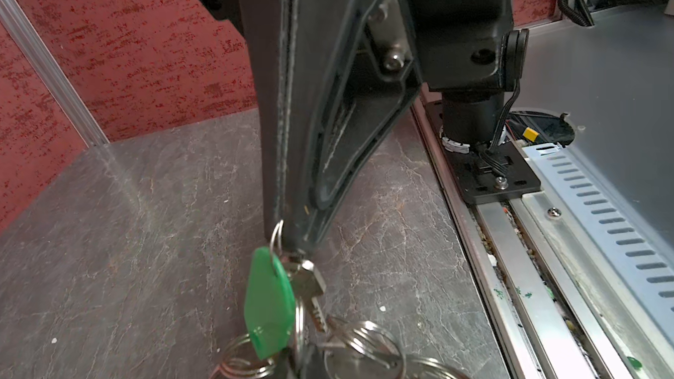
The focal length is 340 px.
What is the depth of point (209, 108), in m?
0.771
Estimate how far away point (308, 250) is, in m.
0.096
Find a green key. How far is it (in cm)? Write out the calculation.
Pixel: (267, 310)
Edge pixels: (267, 358), (271, 254)
Apparent size = sqrt((271 - 267)^2 + (358 - 254)^2) = 104 px
Real size: about 3.1 cm
Depth = focal length * real size / apparent size = 340 * 3.1 / 104 = 10.1 cm
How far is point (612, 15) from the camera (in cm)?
55.3
